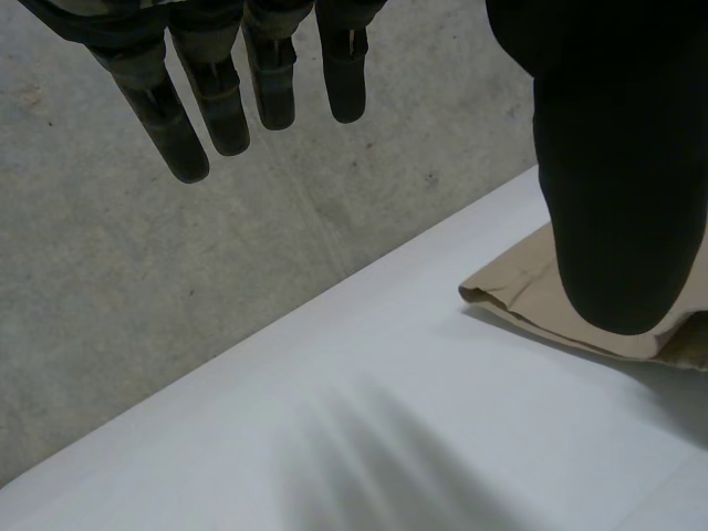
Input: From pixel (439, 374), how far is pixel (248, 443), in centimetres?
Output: Approximately 19.2 centimetres.
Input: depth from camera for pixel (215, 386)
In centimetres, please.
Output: Approximately 54.8 centimetres.
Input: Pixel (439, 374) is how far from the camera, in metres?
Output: Approximately 0.375 metres.
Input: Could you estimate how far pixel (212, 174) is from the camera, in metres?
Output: Approximately 0.617 metres.
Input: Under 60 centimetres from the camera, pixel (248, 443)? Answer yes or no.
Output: Yes.
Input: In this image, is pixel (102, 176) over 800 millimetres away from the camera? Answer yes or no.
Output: No.
